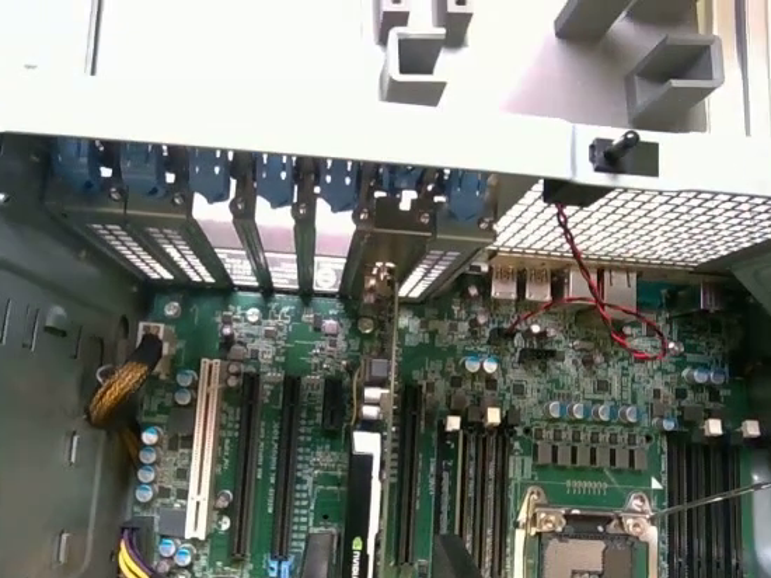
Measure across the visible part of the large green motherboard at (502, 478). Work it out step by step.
Real span ≈ 31.3 cm
Endpoints: (138, 486), (745, 474)
Span in pixels = √((745 - 138)² + (486 - 474)²) = 607 px
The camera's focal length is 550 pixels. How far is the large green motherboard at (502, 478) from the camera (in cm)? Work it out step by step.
Distance from the camera = focal length · real span / span in pixels = 550 · 31.3 / 607 = 28.4 cm
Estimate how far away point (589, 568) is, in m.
0.279
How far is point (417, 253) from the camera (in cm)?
20.3
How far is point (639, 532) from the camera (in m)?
0.279
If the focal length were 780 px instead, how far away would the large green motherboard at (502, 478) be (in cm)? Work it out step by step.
Distance from the camera = focal length · real span / span in pixels = 780 · 31.3 / 607 = 40.2 cm
